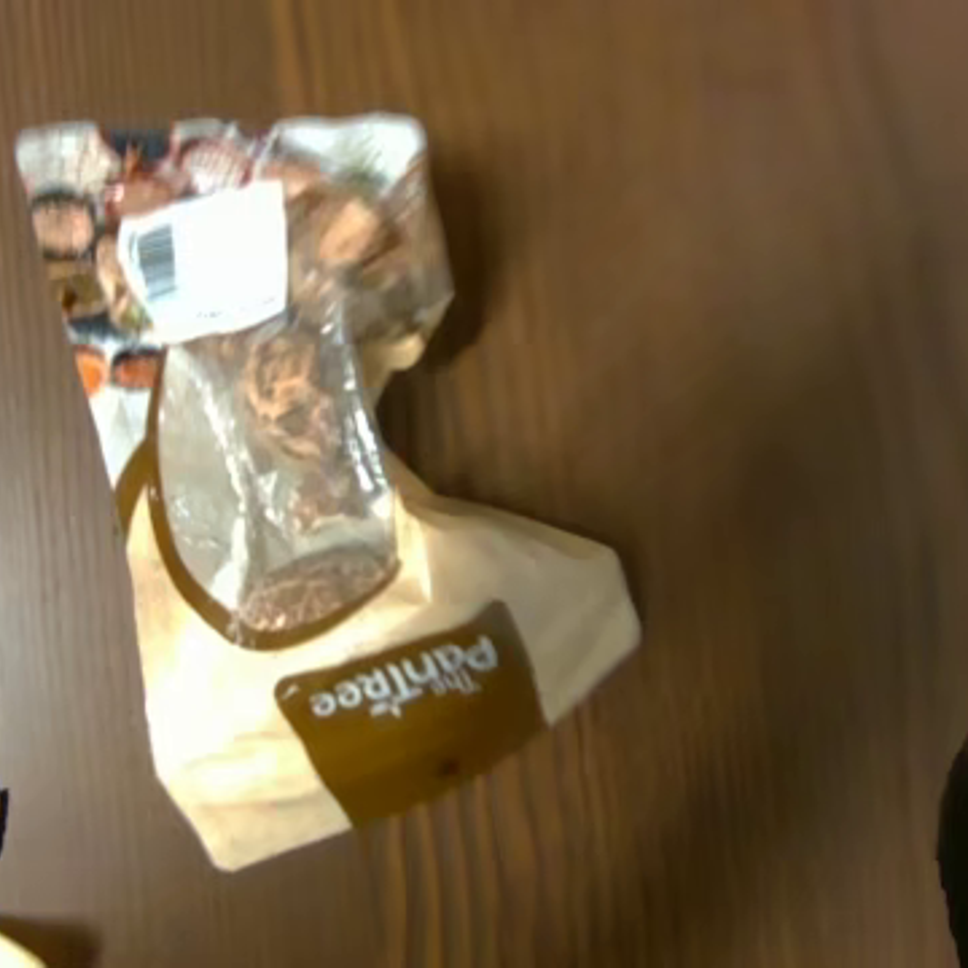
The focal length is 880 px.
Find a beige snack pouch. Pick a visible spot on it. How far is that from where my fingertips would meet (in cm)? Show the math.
Where the fingertips would meet: at (403, 795), depth: about 9.5 cm
Beige snack pouch: at (385, 627), depth: about 23.7 cm
Ahead = object depth - fingertip depth = 23.7 - 9.5 = 14.2 cm
Right of the fingertips: about -0.6 cm
Down from the fingertips: about 0.5 cm
Total distance = sqrt(ahead^2 + right^2 + down^2) = sqrt(14.2^2 + (-0.6)^2 + 0.5^2) = 14.2 cm
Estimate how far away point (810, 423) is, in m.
0.32
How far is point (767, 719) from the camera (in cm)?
30.7
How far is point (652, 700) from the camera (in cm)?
30.0
